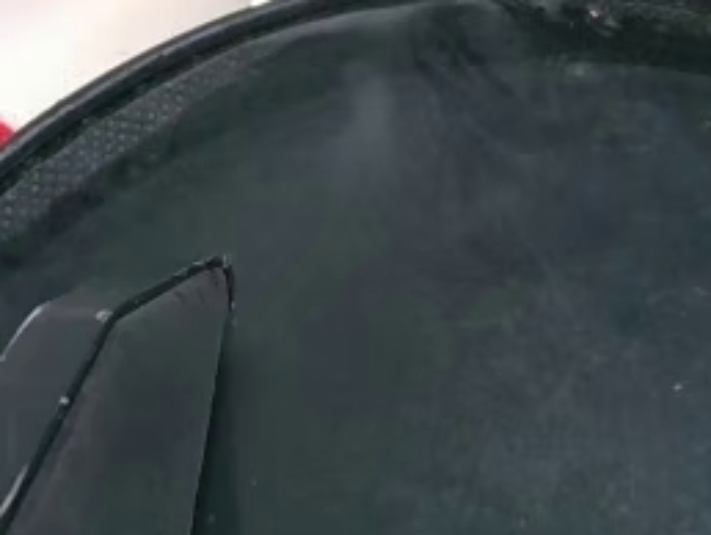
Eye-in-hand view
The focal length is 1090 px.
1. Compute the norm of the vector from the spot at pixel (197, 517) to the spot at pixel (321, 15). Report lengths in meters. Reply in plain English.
~0.060 m
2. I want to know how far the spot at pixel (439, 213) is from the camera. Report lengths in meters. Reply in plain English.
Its depth is about 0.118 m.
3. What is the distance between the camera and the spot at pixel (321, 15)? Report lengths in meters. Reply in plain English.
I'd estimate 0.129 m.
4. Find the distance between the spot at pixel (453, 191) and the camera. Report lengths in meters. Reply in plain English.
About 0.119 m.
